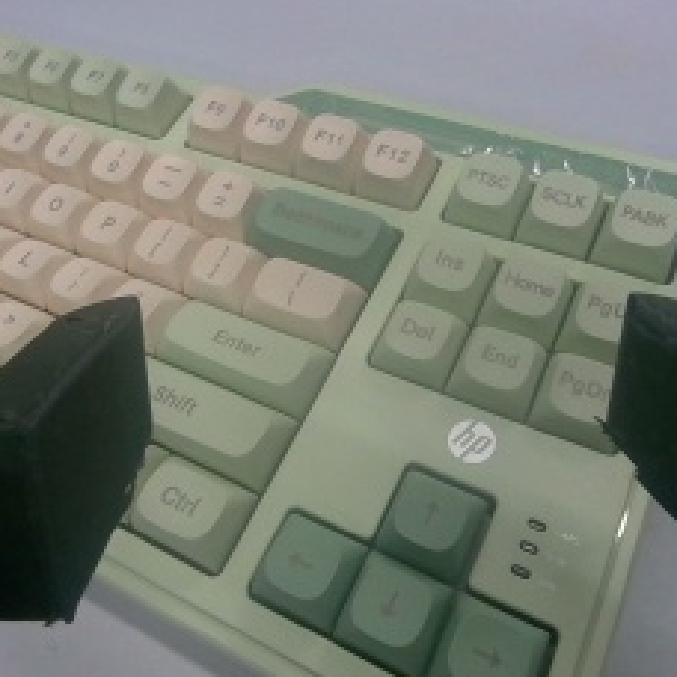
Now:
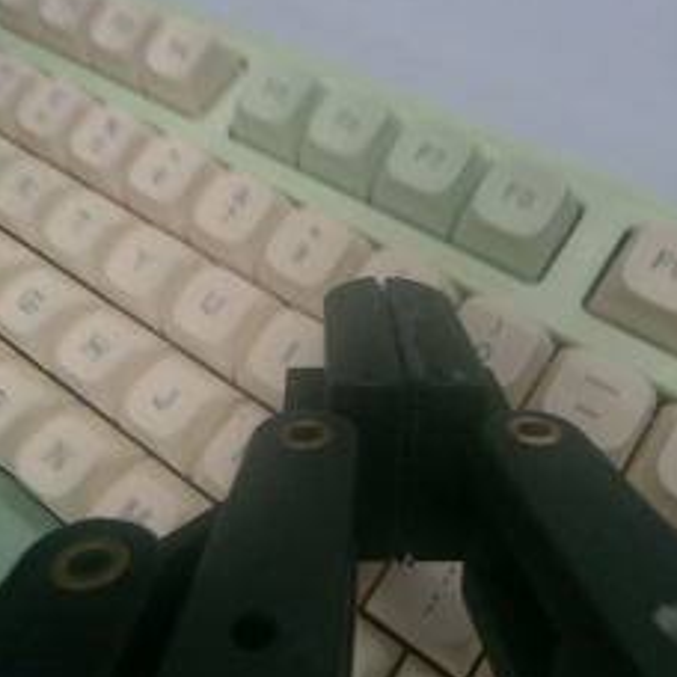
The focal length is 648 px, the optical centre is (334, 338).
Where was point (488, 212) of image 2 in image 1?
[124, 99]
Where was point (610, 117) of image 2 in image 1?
[266, 72]
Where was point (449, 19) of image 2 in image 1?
[172, 28]
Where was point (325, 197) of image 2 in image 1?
[44, 114]
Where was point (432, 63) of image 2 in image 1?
[157, 55]
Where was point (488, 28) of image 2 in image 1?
[196, 30]
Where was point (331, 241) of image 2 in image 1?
[35, 128]
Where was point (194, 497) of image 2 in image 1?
out of view
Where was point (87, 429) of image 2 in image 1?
out of view
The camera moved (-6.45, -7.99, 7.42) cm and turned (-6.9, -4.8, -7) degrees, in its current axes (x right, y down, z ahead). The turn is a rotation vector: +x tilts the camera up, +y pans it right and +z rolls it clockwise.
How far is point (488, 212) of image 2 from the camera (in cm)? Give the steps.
Same point in image 1: (124, 99)
Lens distortion: small
Corrected for the turn = (124, 99) rotated by (6.9, 4.8, 7) degrees = (209, -9)
Disparity in x = 209 - 488 = -279 px
Pixels from centre = 209 - 334 = -125 px
Depth = (focal length * move right - pixels from centre * move ahead) / disparity = (648 * (-6.45) - (-125) * 7.42) / (-279) = (-4179.6 - (-927.5)) / (-279) = -3252.1 / (-279) = 11.7 cm
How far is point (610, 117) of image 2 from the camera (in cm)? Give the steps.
Same point in image 1: (266, 72)
Lens distortion: small
Corrected for the turn = (266, 72) rotated by (6.9, 4.8, 7) degrees = (358, -27)
Disparity in x = 358 - 610 = -252 px
Pixels from centre = 358 - 334 = 24 px
Depth = (focal length * move right - pixels from centre * move ahead) / disparity = (648 * (-6.45) - 24 * 7.42) / (-252) = (-4179.6 - 178.08) / (-252) = -4357.68 / (-252) = 17.3 cm
